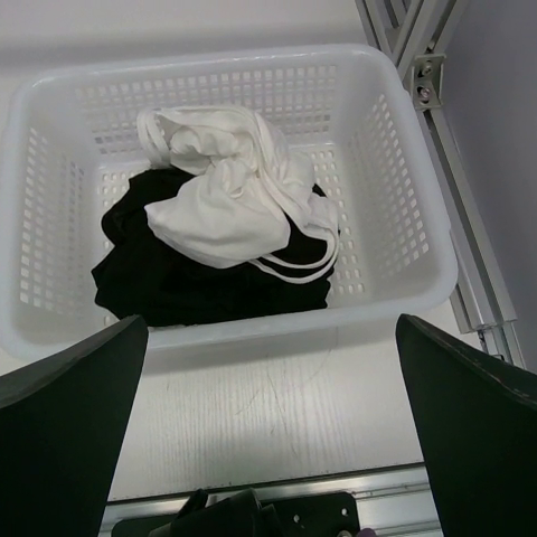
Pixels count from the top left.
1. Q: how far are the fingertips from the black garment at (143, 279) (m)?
0.200 m.
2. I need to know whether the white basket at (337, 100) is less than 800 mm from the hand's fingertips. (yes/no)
Yes.
